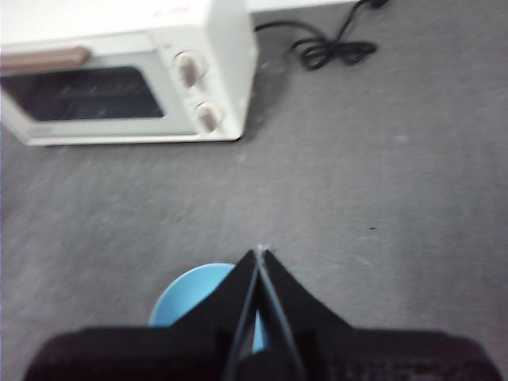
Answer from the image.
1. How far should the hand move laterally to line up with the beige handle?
Left 8.3 inches.
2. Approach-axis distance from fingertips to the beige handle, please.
Approximately 12.6 inches.
